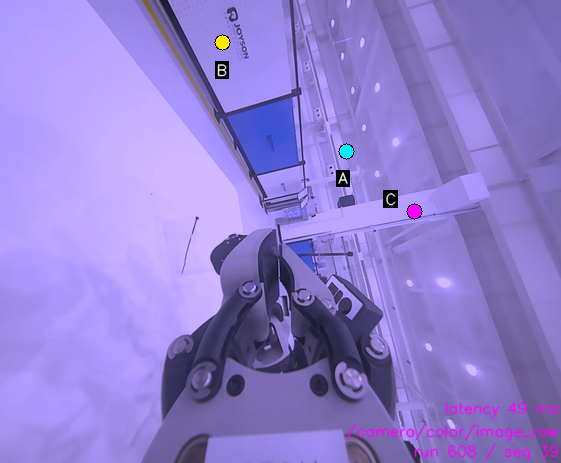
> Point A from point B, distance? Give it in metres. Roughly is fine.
3.8m.
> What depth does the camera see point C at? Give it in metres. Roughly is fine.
3.1m.
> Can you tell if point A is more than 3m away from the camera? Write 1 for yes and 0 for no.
1
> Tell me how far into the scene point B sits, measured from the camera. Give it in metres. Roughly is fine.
1.7m.
